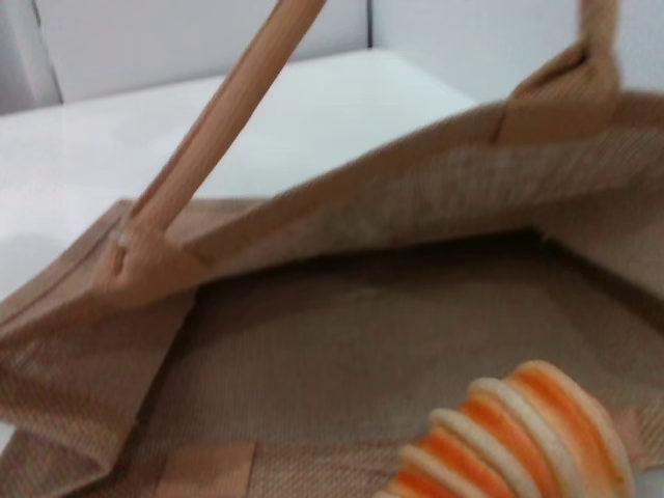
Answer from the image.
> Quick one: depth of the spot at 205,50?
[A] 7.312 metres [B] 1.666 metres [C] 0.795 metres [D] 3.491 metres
C
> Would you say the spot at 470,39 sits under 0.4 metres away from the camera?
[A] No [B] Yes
A
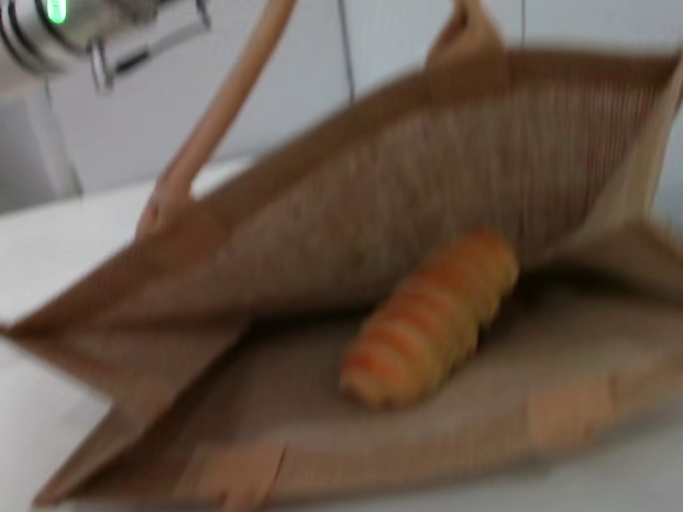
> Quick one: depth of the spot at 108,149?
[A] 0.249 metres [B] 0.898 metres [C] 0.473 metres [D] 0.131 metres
B
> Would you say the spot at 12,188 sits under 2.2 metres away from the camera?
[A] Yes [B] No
A
